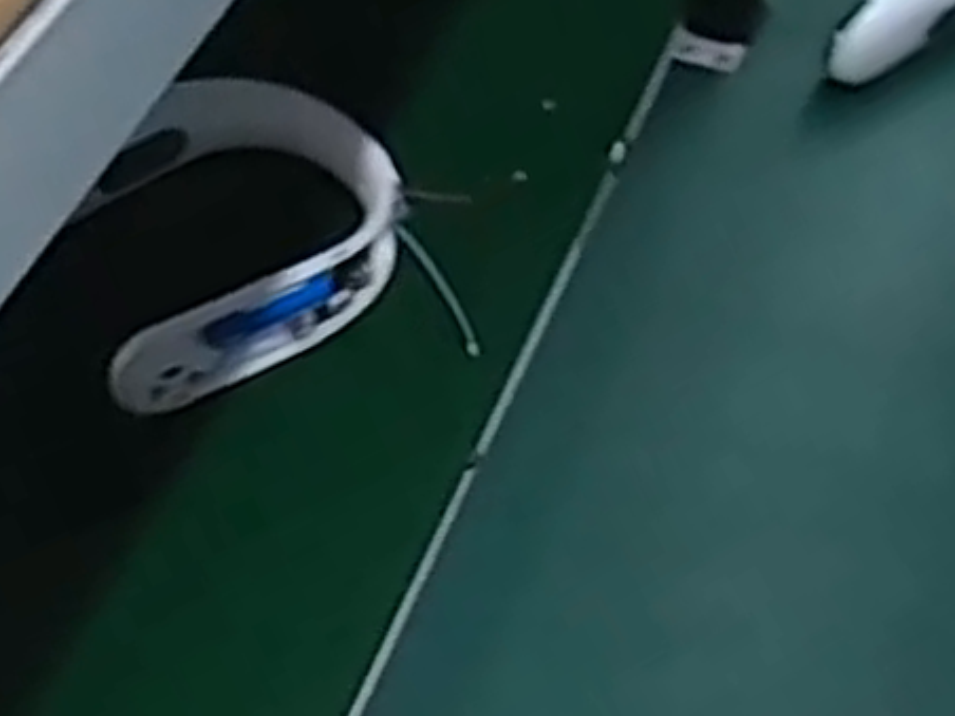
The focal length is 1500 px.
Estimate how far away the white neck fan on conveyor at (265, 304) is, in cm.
82.1
